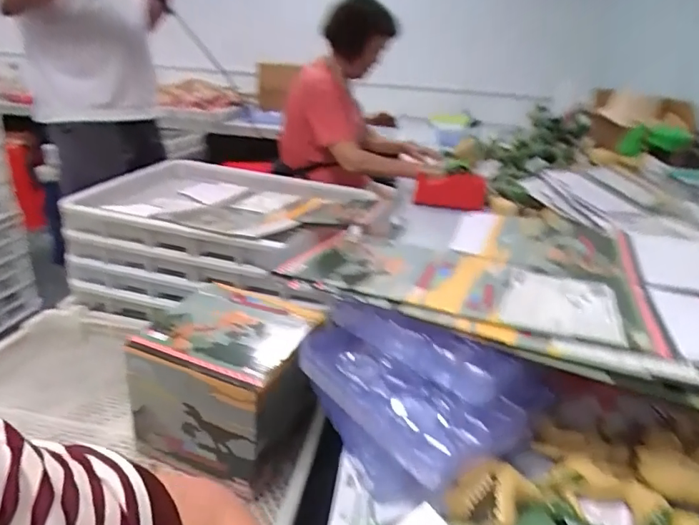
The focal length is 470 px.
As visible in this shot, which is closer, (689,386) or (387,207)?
(689,386)

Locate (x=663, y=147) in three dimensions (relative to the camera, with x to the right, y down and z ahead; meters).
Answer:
(1.065, -0.389, 1.607)

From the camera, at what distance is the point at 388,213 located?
1.19 metres

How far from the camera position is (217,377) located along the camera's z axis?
25.03 inches

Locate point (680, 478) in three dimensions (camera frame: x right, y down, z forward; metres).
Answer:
(0.304, 0.198, 0.437)

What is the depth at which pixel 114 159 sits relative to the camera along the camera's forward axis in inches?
54.09

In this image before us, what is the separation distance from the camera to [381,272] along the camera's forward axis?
0.59 metres

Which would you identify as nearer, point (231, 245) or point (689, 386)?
point (689, 386)

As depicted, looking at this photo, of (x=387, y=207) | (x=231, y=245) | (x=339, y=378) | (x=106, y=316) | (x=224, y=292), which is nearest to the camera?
(x=339, y=378)

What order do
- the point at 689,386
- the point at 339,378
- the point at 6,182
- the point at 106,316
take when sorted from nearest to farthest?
the point at 689,386, the point at 339,378, the point at 106,316, the point at 6,182

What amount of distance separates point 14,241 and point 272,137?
39.95 inches

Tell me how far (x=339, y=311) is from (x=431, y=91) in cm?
175.4

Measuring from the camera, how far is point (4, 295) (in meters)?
1.79

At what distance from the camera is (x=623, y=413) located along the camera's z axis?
23.44 inches

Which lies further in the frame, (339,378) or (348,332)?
(348,332)

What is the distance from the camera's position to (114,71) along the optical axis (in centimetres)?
129.8

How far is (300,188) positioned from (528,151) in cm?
66.3

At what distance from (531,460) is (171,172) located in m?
1.17

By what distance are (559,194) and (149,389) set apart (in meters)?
0.93

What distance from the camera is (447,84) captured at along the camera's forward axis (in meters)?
1.92

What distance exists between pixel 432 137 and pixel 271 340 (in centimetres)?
169.1

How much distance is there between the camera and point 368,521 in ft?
1.42

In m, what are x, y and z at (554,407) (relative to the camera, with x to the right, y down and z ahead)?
(0.256, 0.180, 0.590)
